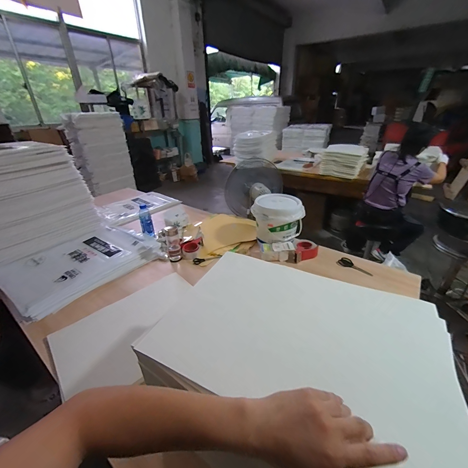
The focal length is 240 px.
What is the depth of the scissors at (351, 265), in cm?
116.9
